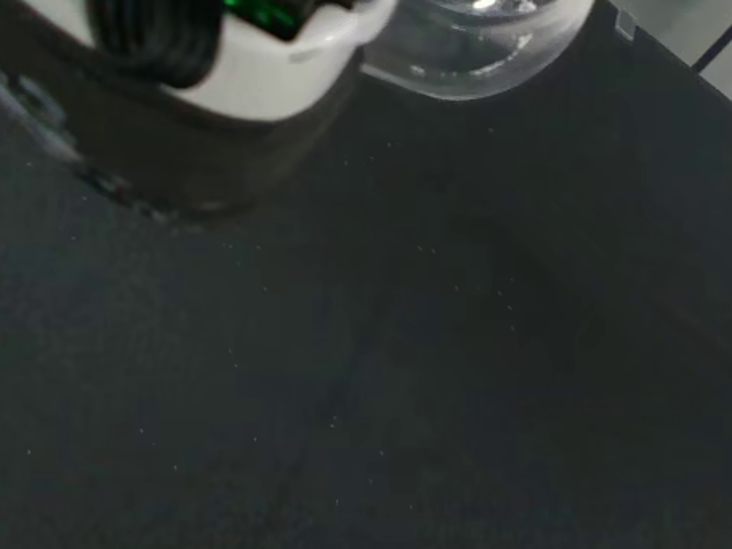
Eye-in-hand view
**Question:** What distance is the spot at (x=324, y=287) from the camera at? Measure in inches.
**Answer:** 15.6 inches.

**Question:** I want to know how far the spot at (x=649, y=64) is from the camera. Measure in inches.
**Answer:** 29.1 inches.

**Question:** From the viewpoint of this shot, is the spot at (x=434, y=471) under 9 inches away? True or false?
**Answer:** False.

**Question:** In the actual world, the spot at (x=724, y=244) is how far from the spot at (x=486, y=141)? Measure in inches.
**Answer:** 7.7 inches.

